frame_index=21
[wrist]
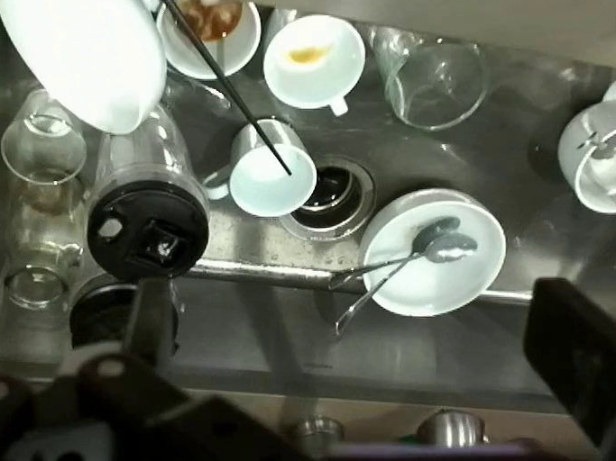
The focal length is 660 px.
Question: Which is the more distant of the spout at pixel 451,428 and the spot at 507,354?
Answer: Of the spout at pixel 451,428 and the spot at 507,354, the more remote from the camera is the spot at 507,354.

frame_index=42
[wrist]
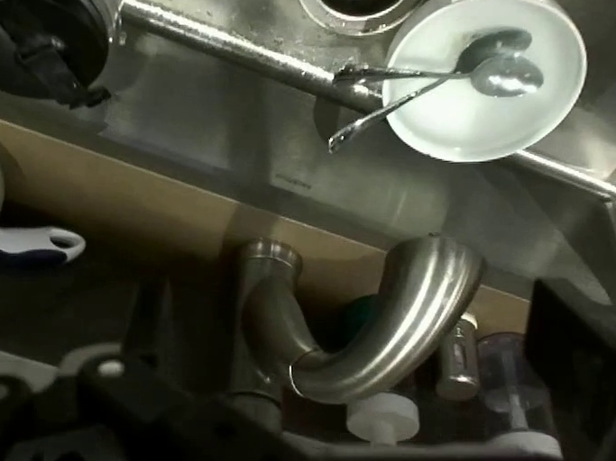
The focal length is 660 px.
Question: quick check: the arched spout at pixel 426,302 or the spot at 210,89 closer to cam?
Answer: Comparing the arched spout at pixel 426,302 and the spot at 210,89, the smaller distance from the camera belongs to the arched spout at pixel 426,302.

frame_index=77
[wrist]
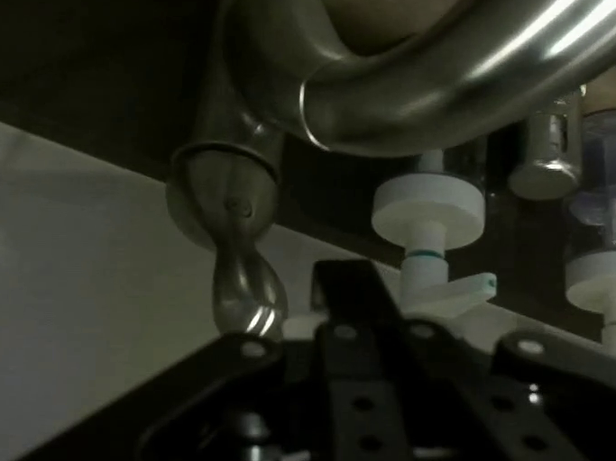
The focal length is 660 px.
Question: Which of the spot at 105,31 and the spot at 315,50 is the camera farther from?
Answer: Ranking the spot at 105,31 and the spot at 315,50 by depth, the farther comes out as the spot at 105,31.

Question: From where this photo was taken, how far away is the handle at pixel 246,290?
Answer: The handle at pixel 246,290 appears at a camera distance of 8.6 inches.

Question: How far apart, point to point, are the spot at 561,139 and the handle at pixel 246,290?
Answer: A string stretched from the spot at 561,139 to the handle at pixel 246,290 would measure 9.9 inches.

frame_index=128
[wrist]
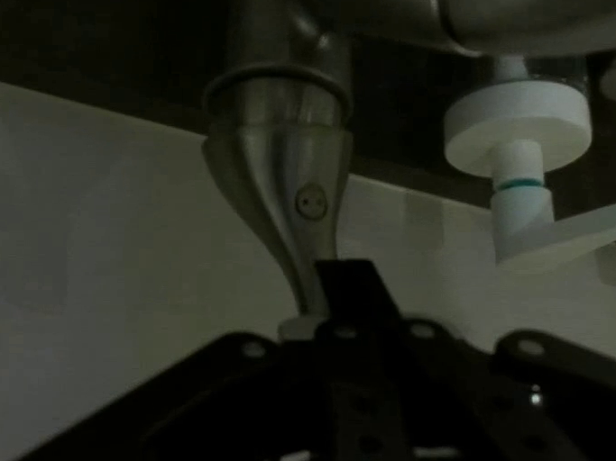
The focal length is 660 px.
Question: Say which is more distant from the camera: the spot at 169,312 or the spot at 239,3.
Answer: Between the spot at 169,312 and the spot at 239,3, the more distant from the lens is the spot at 169,312.

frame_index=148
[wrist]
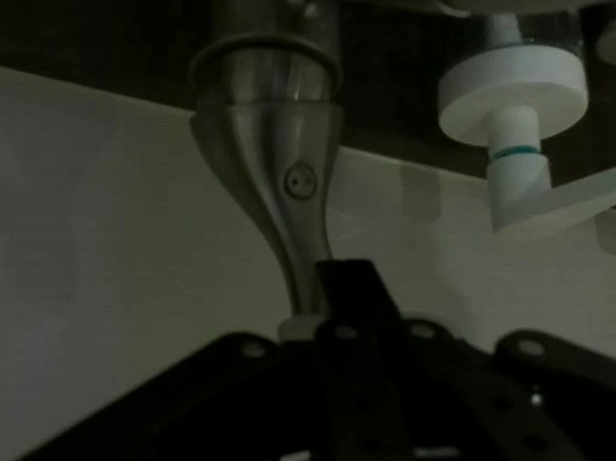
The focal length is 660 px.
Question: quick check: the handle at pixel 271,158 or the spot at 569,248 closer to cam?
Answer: Of the handle at pixel 271,158 and the spot at 569,248, the shallower in depth is the handle at pixel 271,158.

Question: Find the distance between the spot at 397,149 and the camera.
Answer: The spot at 397,149 lies at roughly 14.3 inches from the camera.

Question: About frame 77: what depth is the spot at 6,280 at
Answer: The spot at 6,280 has a depth from the camera of 13.6 inches.

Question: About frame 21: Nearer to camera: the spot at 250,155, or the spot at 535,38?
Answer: Comparing how far the spot at 250,155 and the spot at 535,38 are from the camera, the nearer is the spot at 535,38.

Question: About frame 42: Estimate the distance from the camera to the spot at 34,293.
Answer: The depth at the spot at 34,293 is 22.2 inches.

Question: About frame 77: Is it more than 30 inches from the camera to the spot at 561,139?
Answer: no

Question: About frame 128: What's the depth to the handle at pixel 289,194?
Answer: From the lens, the handle at pixel 289,194 is about 7.6 inches away.

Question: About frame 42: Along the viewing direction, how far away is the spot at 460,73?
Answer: From the lens, the spot at 460,73 is about 23.7 inches away.

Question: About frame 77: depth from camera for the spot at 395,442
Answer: The distance from the camera to the spot at 395,442 comes out to 3.6 inches.

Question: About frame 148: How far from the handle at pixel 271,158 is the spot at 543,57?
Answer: Measured in 3D, the distance from the spot at 543,57 to the handle at pixel 271,158 is 5.7 inches.

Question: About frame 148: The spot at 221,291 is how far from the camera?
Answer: The spot at 221,291 lies at roughly 12.5 inches from the camera.

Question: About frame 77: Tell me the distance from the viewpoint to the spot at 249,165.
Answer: The range from the camera to the spot at 249,165 is 11.1 inches.

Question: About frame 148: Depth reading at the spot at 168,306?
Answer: The distance from the camera to the spot at 168,306 is 12.0 inches.

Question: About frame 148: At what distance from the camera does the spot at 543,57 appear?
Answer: The spot at 543,57 sits 11.0 inches from the camera.

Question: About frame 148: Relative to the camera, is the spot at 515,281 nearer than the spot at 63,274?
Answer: no

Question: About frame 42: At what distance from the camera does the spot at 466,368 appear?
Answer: The estimated depth of the spot at 466,368 from the camera is 23.3 inches.

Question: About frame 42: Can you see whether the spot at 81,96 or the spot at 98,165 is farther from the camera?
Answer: In terms of distance to the camera, between the spot at 81,96 and the spot at 98,165 the larger belongs to the spot at 98,165.

